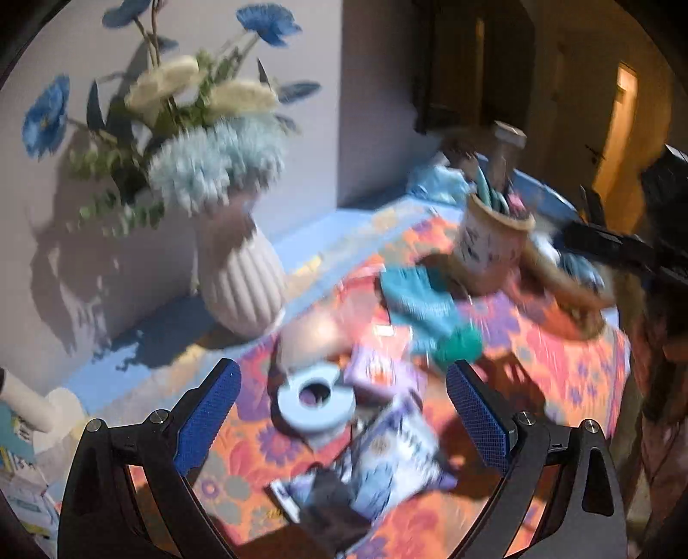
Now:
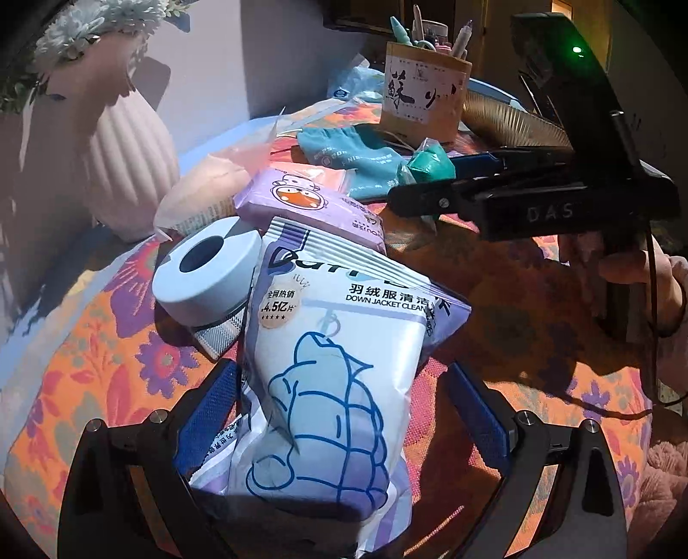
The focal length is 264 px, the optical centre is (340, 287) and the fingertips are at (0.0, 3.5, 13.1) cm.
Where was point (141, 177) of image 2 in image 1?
[259, 302]
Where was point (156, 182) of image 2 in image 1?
[269, 303]
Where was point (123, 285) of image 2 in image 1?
[243, 382]
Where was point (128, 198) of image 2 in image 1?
[250, 319]
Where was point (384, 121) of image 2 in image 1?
[452, 261]
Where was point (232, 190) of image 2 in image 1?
[337, 350]
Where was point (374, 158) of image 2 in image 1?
[436, 310]
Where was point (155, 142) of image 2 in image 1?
[271, 273]
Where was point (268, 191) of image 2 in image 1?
[364, 371]
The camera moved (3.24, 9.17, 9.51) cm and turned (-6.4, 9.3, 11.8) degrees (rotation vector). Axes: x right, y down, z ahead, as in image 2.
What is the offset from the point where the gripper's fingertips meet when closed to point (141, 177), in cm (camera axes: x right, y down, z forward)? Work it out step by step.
Same point in image 1: (259, 302)
Lens distortion: too large to triangulate
Depth ~ 13.7 cm
Right of the camera ~ -14.3 cm
Down from the camera ~ -7.9 cm
Offset = (right, down, depth) - fingertips = (-14.3, -7.9, 13.7) - (0.0, 3.5, 13.1) = (-14.3, -11.4, 0.6) cm
Between the fingers? no
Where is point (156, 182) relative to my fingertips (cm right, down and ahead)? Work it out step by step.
Same point in image 1: (269, 303)
Lens distortion: too large to triangulate
Depth ~ 15.1 cm
Right of the camera ~ -13.8 cm
Down from the camera ~ -7.8 cm
Offset = (right, down, depth) - fingertips = (-13.8, -7.8, 15.1) - (0.0, 3.5, 13.1) = (-13.8, -11.3, 2.0) cm
Between the fingers? no
